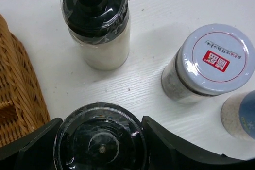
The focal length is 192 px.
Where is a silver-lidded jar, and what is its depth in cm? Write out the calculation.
Pixel: (212, 58)
Opposite edges: (197, 29), (216, 95)
Apparent span = √((216 − 197)² + (95 − 29)²) = 69 px
Real span ≈ 6.0 cm
Depth = focal length × real span ÷ apparent span = 192 × 6.0 ÷ 69 = 16.7 cm
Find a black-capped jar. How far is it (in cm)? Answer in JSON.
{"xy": [101, 150], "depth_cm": 10.8}
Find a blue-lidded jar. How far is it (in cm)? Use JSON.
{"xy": [246, 114], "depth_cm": 19.1}
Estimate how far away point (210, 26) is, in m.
0.164
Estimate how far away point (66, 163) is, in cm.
10.9
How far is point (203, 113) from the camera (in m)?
0.246
